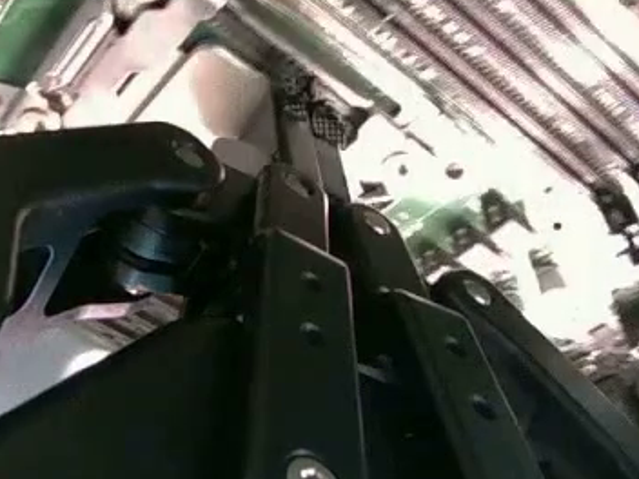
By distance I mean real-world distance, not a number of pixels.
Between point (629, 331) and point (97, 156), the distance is 15.5 centimetres.
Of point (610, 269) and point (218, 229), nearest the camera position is point (218, 229).
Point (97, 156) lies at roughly 9.9 centimetres from the camera.
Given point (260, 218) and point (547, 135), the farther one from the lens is point (547, 135).
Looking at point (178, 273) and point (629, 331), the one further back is point (629, 331).
